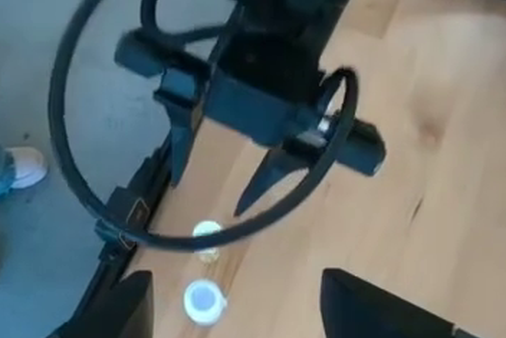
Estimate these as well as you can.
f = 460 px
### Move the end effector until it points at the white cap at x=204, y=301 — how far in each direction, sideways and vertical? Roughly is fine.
0 centimetres left, then 15 centimetres down.

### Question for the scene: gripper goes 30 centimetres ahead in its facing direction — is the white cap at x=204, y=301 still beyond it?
Nope.

